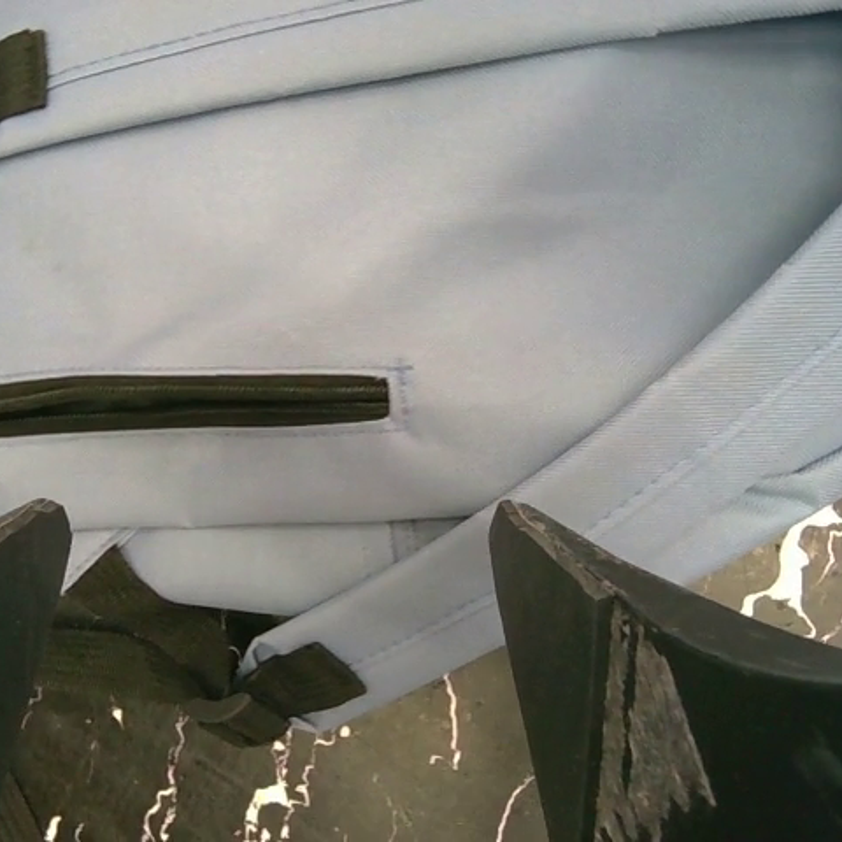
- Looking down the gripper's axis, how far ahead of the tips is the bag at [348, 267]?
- 9.4 centimeters.
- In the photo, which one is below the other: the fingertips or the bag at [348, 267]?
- The fingertips.
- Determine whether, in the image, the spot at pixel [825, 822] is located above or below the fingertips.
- Below.
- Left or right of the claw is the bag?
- Right.
